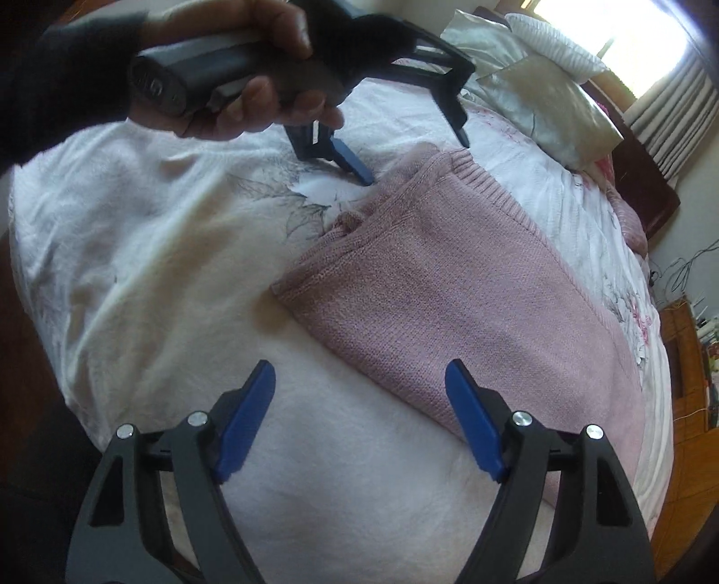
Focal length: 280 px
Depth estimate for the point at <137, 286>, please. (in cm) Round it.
Roughly 13 cm.
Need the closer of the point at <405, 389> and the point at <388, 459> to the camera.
The point at <388, 459>.
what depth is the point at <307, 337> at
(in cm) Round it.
Roughly 15 cm.
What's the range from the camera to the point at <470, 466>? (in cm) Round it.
Roughly 14 cm.
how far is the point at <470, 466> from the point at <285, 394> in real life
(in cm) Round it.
Roughly 12 cm.
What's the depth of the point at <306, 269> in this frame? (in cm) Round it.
Roughly 16 cm.
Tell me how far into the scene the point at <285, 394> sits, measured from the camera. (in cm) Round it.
Roughly 13 cm.
